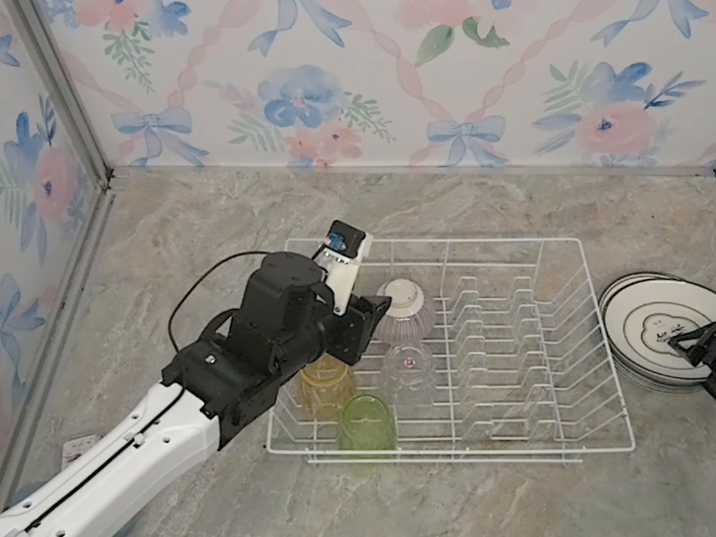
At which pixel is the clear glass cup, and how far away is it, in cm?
(408, 369), 85.4 cm
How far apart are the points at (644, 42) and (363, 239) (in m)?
0.665
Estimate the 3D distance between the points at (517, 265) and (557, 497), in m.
0.380
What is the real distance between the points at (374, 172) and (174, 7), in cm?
44.1
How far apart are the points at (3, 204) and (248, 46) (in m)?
0.440
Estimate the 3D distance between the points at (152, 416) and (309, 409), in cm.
39.7
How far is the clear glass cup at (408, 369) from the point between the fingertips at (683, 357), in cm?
39.6
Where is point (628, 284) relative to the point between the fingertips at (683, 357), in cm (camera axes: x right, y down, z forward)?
-3.7, -9.5, 10.5
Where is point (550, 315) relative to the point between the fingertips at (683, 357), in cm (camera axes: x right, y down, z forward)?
-16.1, -4.8, 9.8
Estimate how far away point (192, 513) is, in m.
0.846
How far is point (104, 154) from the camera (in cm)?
123.2
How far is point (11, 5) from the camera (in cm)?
96.0
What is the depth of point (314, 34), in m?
1.048
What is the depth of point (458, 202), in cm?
118.6
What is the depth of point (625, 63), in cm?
109.0
